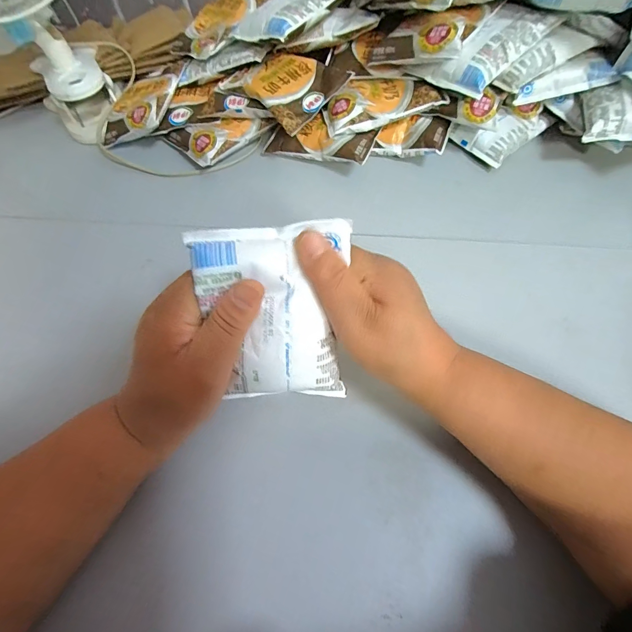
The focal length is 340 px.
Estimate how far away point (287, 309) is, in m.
0.206
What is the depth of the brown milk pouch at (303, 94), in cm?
38.1
